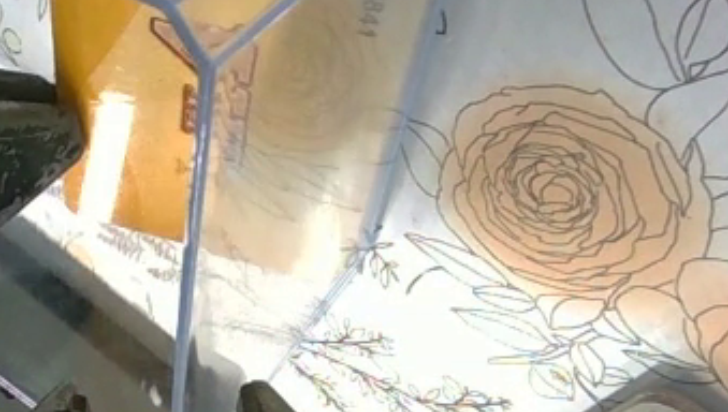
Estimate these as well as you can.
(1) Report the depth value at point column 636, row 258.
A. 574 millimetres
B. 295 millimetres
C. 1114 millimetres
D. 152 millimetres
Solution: D
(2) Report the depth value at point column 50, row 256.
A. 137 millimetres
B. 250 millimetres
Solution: B
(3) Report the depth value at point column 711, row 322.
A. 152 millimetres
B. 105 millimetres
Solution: A
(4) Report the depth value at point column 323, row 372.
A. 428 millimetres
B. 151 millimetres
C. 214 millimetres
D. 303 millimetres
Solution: C
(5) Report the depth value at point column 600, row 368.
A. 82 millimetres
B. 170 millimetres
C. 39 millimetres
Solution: B
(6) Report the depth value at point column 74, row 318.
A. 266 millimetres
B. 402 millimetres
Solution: A
